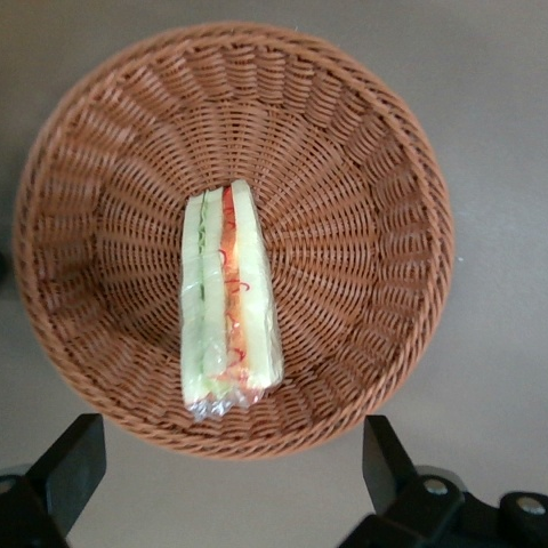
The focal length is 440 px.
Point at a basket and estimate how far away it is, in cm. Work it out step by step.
Location: (359, 171)
Edges: (155, 37), (312, 445)
Span in the image = sqrt((312 - 155)^2 + (445 - 37)^2) = 437 px
True span: about 29.1 cm
Depth = focal length * true span / span in the image = 440 * 29.1 / 437 = 29.3 cm
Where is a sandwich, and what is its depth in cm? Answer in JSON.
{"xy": [227, 308], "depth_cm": 25.1}
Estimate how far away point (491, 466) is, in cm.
37.5
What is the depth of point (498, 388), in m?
0.363
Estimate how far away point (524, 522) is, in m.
0.091
